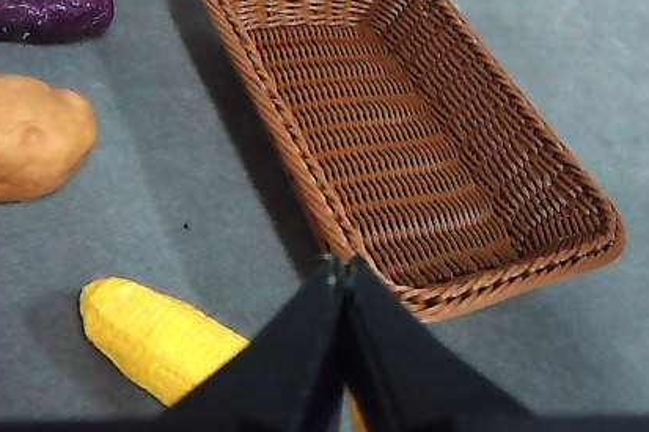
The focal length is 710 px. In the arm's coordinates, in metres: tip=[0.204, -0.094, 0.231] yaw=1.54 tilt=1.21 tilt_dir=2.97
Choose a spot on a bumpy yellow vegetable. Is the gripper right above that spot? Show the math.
Bumpy yellow vegetable: at (159, 338)
Going straight down, the gripper lands: below the picture
Error right in the picture ≈ -0.019 m
Error up in the picture ≈ 0.096 m
Picture right, in the arm's axes = (cos(yaw), sin(yaw)) = (cos(1.54), sin(1.54)) = (0.031, 1.000)
Picture up, in the arm's axes = (-sin(yaw), cos(yaw)) = (-1.000, 0.031)
Move = error right × picture right + error up × picture up = -0.019 × (0.031, 1.000) + 0.096 × (-1.000, 0.031) = (-0.097, -0.016) m
Target = tip + move = (0.204, -0.094) + (-0.097, -0.016) = (0.107, -0.110) m
Distance to move = √((-0.097)² + (-0.016)²) = 0.098 m
Lined up (within 0.02 m)? 0.098 ≥ 0.02, so no
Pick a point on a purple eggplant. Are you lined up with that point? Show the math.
Purple eggplant: at (36, 8)
Going straight down, the gripper lands: below the picture
Error right in the picture ≈ -0.129 m
Error up in the picture ≈ 0.293 m
Picture right, in the arm's axes = (cos(yaw), sin(yaw)) = (cos(1.54), sin(1.54)) = (0.031, 1.000)
Picture up, in the arm's axes = (-sin(yaw), cos(yaw)) = (-1.000, 0.031)
Move = error right × picture right + error up × picture up = -0.129 × (0.031, 1.000) + 0.293 × (-1.000, 0.031) = (-0.297, -0.120) m
Target = tip + move = (0.204, -0.094) + (-0.297, -0.120) = (-0.093, -0.214) m
Distance to move = √((-0.297)² + (-0.120)²) = 0.320 m
Lined up (within 0.02 m)? 0.320 ≥ 0.02, so no
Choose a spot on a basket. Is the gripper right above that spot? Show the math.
Basket: at (431, 173)
Going straight down, the gripper lands: below the picture
Error right in the picture ≈ 0.138 m
Error up in the picture ≈ 0.270 m
Picture right, in the arm's axes = (cos(yaw), sin(yaw)) = (cos(1.54), sin(1.54)) = (0.031, 1.000)
Picture up, in the arm's axes = (-sin(yaw), cos(yaw)) = (-1.000, 0.031)
Move = error right × picture right + error up × picture up = 0.138 × (0.031, 1.000) + 0.270 × (-1.000, 0.031) = (-0.266, 0.146) m
Target = tip + move = (0.204, -0.094) + (-0.266, 0.146) = (-0.062, 0.052) m
Distance to move = √((-0.266)² + 0.146²) = 0.303 m
Lined up (within 0.02 m)? 0.303 ≥ 0.02, so no
